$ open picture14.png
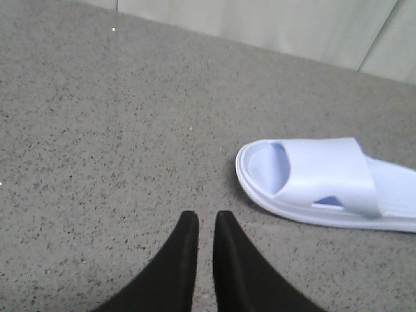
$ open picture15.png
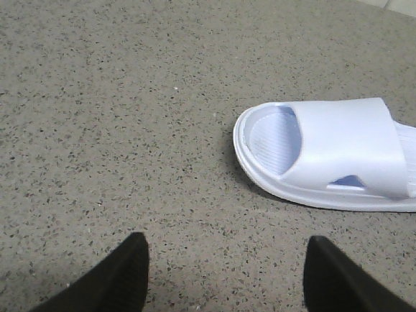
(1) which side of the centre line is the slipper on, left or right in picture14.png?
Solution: right
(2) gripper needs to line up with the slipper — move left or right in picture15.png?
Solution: right
